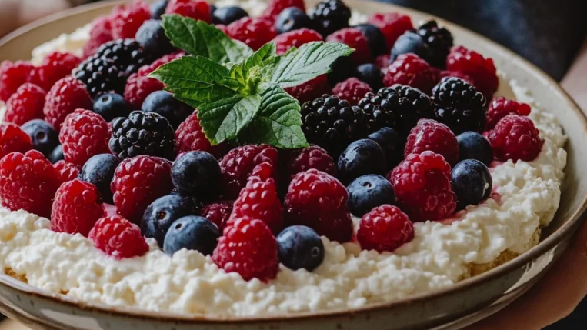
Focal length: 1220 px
Along the camera's viewing axis, the blueberry at 166,215 is 41 cm out.
To grasp the red raspberry at 319,205, the gripper must open about 2 cm.
The true length of the blueberry at 166,215, not its pixel size, is 2 cm.
Seen from the camera, the red raspberry at 319,205 lies at a depth of 41 cm.
